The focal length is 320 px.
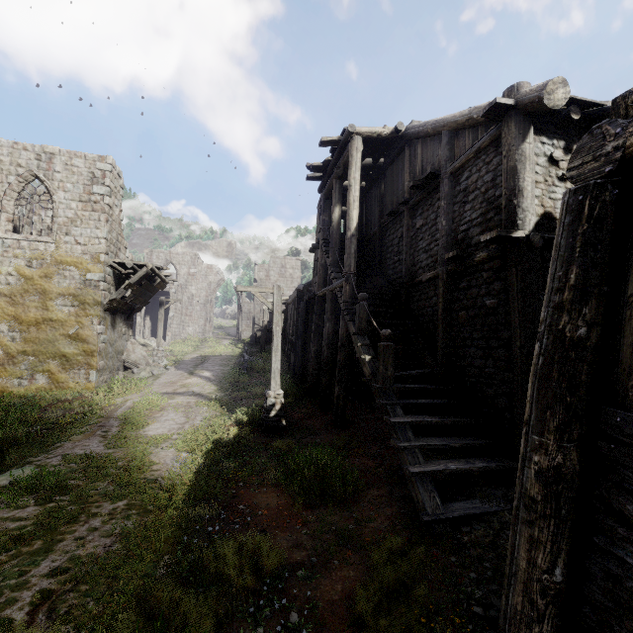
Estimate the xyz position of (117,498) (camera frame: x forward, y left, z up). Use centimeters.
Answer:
(583, 367, -336)

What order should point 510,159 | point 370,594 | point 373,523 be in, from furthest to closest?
point 510,159 > point 373,523 > point 370,594

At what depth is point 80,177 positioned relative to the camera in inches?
593

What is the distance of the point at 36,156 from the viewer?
14.6 meters

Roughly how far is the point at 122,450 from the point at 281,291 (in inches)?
249

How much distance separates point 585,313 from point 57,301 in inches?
726

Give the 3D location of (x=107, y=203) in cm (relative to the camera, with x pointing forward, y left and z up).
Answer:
(1528, 1010, 547)

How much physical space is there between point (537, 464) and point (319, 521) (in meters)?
3.90

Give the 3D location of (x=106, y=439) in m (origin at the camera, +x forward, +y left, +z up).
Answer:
(8.78, 5.83, -3.42)

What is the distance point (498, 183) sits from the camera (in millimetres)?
7203

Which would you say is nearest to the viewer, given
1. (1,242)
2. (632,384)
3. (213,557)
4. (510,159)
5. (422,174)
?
(632,384)

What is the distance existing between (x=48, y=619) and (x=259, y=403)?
10.0m

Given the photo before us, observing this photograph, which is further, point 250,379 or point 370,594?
point 250,379

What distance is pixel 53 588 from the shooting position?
12.4 ft

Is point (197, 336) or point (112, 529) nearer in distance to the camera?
point (112, 529)

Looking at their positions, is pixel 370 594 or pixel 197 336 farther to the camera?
pixel 197 336

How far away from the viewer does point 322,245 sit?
1496 centimetres

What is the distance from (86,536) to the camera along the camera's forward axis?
477cm

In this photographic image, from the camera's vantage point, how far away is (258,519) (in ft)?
18.1

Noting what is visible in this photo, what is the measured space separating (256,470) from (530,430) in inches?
236

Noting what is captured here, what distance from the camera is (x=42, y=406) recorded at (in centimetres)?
1218

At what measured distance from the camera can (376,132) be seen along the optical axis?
11.6 metres

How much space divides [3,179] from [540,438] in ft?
68.8
